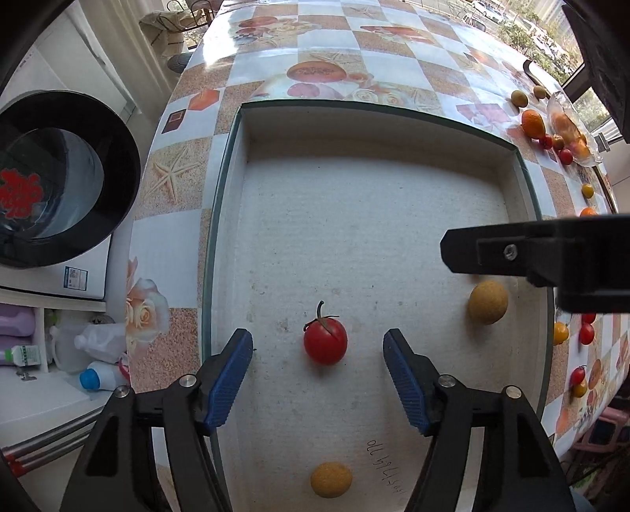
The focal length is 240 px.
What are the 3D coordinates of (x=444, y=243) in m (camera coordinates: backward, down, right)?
(-0.094, -0.011, 0.054)

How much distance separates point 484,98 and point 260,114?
253mm

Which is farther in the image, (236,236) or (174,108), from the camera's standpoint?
(174,108)

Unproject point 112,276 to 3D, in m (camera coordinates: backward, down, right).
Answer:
(-0.646, 0.027, -0.739)

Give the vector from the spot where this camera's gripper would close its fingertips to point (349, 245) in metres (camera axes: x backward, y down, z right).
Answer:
(-0.007, -0.048, 0.019)

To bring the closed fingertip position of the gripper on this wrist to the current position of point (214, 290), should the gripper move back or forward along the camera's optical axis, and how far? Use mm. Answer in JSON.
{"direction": "back", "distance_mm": 20}

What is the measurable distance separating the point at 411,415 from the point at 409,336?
0.06 m

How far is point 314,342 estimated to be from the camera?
11.2 centimetres

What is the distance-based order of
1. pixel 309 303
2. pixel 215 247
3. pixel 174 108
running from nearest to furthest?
pixel 215 247, pixel 309 303, pixel 174 108

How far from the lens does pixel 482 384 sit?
12.6 cm

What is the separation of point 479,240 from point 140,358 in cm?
20.2

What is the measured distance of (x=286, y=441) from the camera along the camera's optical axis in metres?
0.12

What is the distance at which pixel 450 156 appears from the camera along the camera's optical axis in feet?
0.50

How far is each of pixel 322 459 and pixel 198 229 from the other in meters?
0.16

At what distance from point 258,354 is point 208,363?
44 millimetres

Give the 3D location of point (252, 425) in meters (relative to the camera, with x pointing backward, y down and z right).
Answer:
(-0.119, 0.092, -0.038)

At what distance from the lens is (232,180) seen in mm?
124

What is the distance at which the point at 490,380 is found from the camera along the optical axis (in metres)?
0.13

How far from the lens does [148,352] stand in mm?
127

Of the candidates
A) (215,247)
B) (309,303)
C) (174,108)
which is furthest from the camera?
(174,108)

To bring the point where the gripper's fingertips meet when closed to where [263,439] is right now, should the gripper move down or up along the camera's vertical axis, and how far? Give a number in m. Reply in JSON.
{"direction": "down", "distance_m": 0.067}

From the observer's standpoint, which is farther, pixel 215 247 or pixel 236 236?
pixel 236 236

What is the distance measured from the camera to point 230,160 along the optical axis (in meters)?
0.12

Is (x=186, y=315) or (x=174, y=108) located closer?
(x=186, y=315)

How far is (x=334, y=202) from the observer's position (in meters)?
0.14

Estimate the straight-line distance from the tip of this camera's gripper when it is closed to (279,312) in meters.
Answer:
0.02

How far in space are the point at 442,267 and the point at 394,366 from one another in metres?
0.07
